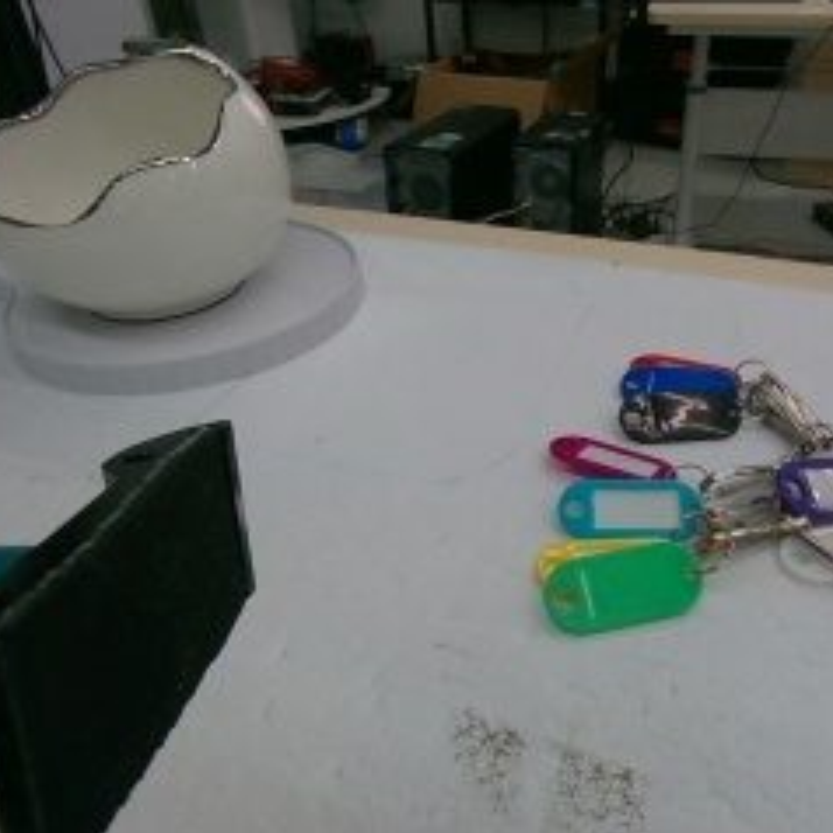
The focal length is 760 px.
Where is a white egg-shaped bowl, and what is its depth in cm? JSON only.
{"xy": [124, 183], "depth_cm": 28.5}
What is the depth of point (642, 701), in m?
0.199
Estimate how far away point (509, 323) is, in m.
0.366
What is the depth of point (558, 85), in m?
2.304
